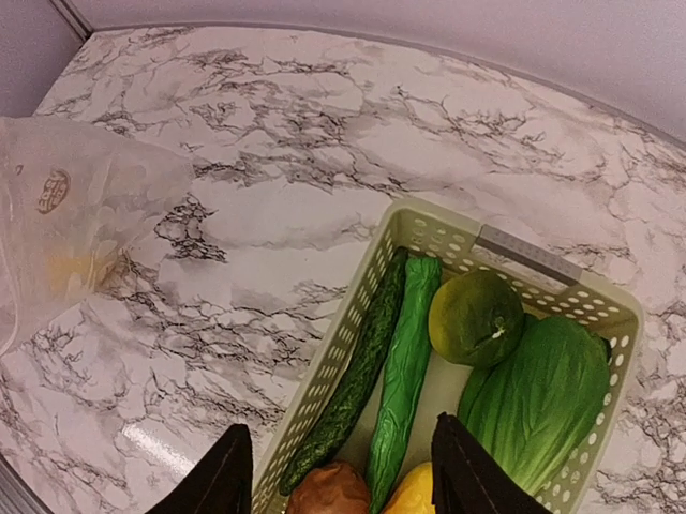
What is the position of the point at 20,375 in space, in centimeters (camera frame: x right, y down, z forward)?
(-40.5, 15.7, 34.0)

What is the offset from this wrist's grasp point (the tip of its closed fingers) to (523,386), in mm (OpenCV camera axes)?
(127, 37, 124)

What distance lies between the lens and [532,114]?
350 millimetres

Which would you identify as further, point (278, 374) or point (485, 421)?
point (278, 374)

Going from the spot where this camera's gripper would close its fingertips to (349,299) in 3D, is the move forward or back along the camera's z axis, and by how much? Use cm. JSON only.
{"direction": "forward", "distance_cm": 13.8}

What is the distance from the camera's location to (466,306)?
23.6 centimetres

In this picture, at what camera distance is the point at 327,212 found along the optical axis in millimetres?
346

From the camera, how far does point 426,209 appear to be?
0.801 feet

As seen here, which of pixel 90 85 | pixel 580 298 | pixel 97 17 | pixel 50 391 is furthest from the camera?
pixel 97 17

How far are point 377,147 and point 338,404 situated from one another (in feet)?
0.802

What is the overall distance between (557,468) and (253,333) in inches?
10.75

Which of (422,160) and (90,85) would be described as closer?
(422,160)

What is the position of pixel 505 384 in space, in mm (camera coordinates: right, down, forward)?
(121, 93, 232)

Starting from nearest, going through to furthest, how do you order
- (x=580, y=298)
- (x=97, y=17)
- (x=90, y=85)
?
(x=580, y=298)
(x=90, y=85)
(x=97, y=17)

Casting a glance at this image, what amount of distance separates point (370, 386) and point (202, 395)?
156 mm

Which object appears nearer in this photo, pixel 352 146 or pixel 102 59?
pixel 352 146

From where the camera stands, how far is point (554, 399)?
200 mm

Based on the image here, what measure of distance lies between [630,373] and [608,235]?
0.538 feet

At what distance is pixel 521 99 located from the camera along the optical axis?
14.07 inches

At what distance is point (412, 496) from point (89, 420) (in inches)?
13.15

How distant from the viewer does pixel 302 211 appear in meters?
0.350

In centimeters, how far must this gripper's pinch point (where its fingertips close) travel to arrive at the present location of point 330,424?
18.5

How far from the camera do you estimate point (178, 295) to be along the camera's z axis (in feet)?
1.121

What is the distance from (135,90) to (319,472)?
53.2cm

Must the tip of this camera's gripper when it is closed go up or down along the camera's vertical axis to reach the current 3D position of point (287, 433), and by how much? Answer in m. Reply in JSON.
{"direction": "down", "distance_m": 0.063}

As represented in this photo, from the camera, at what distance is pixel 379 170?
1.154 feet

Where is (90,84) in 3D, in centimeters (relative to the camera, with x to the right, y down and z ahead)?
(-41.2, -28.8, 48.5)
